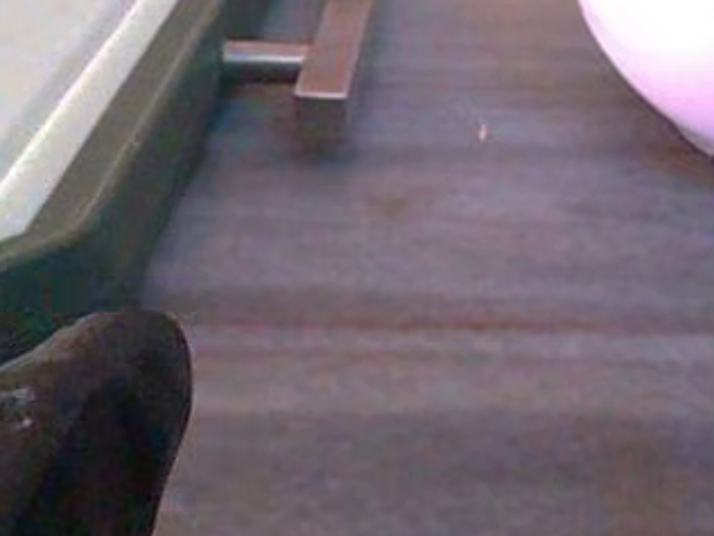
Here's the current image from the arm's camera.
Camera distance of the surface at (443, 491)?
Options: 7.0 cm | 13.1 cm
13.1 cm

Distance between the surface at (443, 491) and the surface at (708, 396) please
Options: 11.9 cm | 7.6 cm | 4.8 cm | 18.5 cm
4.8 cm

Given the surface at (708, 396) and the surface at (159, 401), return the one farther from the camera.
Options: the surface at (708, 396) | the surface at (159, 401)
the surface at (708, 396)

Can you tell me which is farther away, the surface at (120, 96) or the surface at (595, 134)?
Options: the surface at (595, 134) | the surface at (120, 96)
the surface at (595, 134)

For this image, determine the depth of the surface at (520, 152).
Options: 13.5 cm | 20.2 cm
20.2 cm

